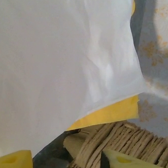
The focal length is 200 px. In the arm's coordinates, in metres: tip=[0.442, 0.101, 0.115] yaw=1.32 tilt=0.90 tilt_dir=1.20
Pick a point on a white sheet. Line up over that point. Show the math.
White sheet: pixel (37, 46)
Going straight down, the gripper lands at: (23, 132)
Gap right in the image ≈ 0.031 m
Gap up in the image ≈ 0.037 m
Image right, in the arm's axes = (cos(yaw), sin(yaw)) = (cos(1.32), sin(1.32)) = (0.248, 0.969)
Image up, in the arm's axes = (-sin(yaw), cos(yaw)) = (-0.969, 0.248)
Move = gap right × image right + gap up × image up = 0.031 × (0.248, 0.969) + 0.037 × (-0.969, 0.248) = (-0.028, 0.039) m
Goal = tip + move = (0.442, 0.101) + (-0.028, 0.039) = (0.414, 0.140) m
Length of the move = √((-0.028)² + 0.039²) = 0.048 m
Lined up before moving (within 0.02 m)? 0.048 ≥ 0.02, so no
